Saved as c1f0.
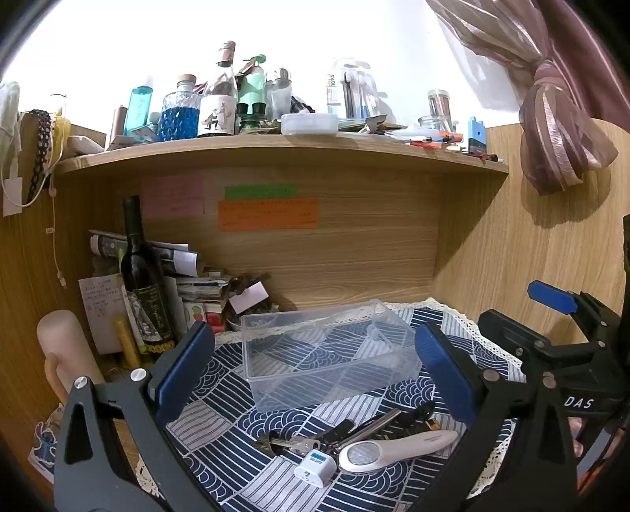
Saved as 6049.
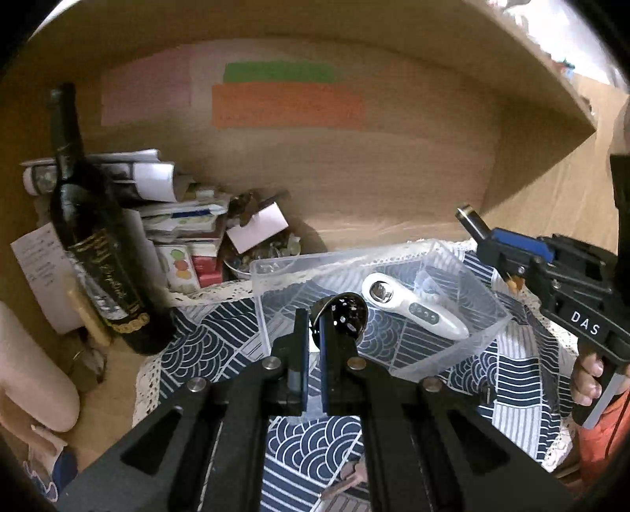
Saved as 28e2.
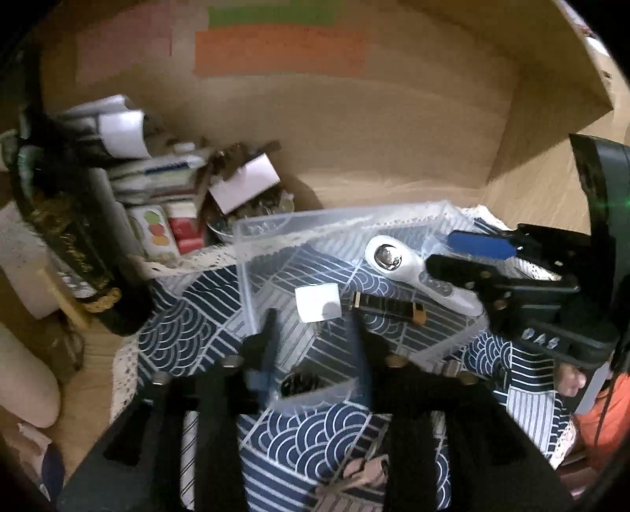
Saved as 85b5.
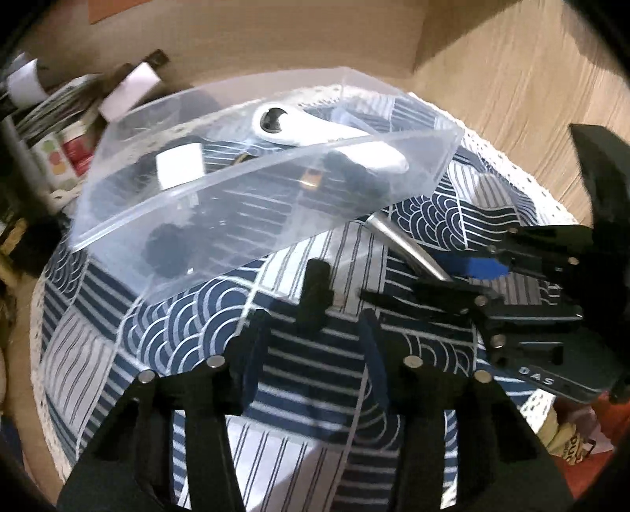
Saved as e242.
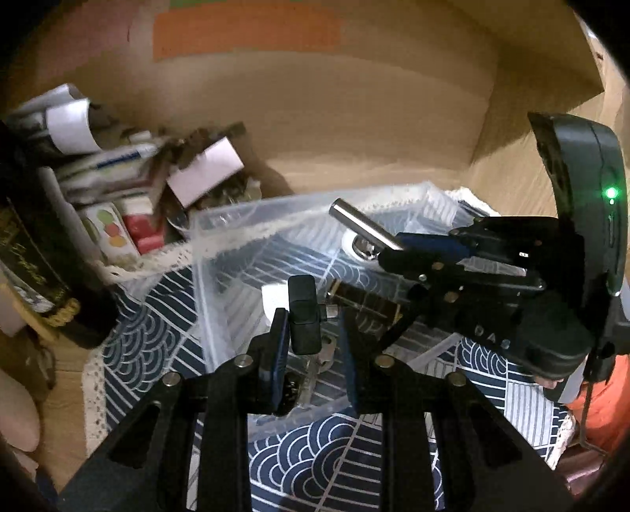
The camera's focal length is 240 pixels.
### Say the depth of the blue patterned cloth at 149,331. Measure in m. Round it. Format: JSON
{"answer_m": 0.16}

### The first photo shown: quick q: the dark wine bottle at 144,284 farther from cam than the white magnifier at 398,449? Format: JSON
{"answer": true}

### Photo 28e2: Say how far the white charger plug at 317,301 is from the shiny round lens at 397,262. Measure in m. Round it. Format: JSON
{"answer_m": 0.11}

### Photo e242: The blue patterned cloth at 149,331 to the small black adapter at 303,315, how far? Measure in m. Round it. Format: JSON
{"answer_m": 0.14}

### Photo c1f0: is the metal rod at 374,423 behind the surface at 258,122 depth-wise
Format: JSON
{"answer": false}

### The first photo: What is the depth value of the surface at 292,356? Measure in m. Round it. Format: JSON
{"answer_m": 0.40}

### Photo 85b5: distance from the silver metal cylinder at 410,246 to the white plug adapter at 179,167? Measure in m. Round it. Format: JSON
{"answer_m": 0.17}

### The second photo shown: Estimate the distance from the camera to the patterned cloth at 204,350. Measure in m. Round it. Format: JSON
{"answer_m": 0.23}

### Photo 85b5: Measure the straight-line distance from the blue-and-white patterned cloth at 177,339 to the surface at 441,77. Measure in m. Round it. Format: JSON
{"answer_m": 0.51}

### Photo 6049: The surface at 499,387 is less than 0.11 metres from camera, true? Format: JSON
{"answer": false}

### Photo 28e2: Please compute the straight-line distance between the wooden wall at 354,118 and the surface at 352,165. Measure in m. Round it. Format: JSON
{"answer_m": 0.07}

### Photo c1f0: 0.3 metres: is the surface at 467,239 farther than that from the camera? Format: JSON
{"answer": true}

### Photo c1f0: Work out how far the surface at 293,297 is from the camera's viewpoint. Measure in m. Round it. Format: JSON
{"answer_m": 0.54}

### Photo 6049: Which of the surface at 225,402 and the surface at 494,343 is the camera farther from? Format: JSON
{"answer": "surface at 494,343"}

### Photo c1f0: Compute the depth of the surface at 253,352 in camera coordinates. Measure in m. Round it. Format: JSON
{"answer_m": 0.40}

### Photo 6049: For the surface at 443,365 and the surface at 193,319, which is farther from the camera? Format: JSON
{"answer": "surface at 193,319"}

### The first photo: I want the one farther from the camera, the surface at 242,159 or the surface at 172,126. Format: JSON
{"answer": "surface at 242,159"}

